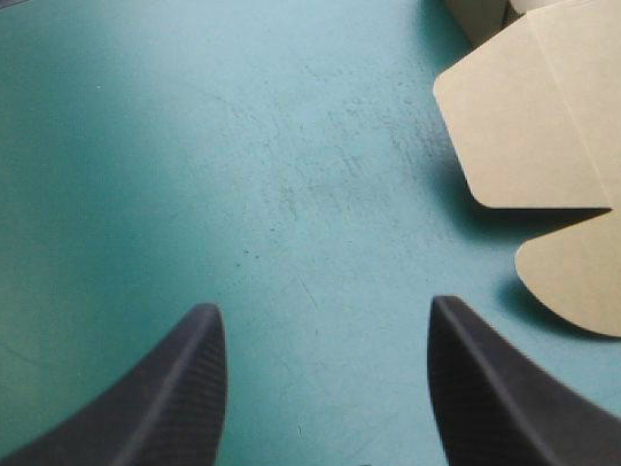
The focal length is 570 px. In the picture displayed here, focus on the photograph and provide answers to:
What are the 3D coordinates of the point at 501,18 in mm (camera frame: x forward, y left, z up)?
(510, -175, 197)

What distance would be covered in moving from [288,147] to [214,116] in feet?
0.292

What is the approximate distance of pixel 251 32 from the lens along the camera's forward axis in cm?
62.1

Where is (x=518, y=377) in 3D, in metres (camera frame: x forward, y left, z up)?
(0.086, -0.031, -0.021)

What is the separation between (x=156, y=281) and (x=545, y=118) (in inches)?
13.57

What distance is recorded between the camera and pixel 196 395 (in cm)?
9.9

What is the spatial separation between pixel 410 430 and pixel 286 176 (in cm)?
24.2

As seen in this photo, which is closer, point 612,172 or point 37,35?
point 612,172

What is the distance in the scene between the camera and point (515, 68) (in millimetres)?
451

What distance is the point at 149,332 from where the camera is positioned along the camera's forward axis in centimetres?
47.0

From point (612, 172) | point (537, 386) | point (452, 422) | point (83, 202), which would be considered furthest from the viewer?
point (83, 202)

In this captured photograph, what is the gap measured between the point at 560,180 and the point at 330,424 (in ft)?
0.822

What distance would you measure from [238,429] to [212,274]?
0.416 ft

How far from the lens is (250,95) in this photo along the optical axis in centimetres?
57.9

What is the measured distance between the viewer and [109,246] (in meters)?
0.511

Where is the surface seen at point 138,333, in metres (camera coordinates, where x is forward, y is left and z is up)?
(0.471, 0.139, -0.081)

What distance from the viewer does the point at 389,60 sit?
1.913 feet

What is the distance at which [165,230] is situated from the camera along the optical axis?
1.684 ft

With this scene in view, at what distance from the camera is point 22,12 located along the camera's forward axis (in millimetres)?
674

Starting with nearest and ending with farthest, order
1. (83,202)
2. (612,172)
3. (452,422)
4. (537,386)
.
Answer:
(537,386)
(452,422)
(612,172)
(83,202)

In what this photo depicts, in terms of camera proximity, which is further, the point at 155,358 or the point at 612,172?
the point at 612,172

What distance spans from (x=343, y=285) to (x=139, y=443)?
1.314 feet

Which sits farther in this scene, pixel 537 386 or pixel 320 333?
pixel 320 333
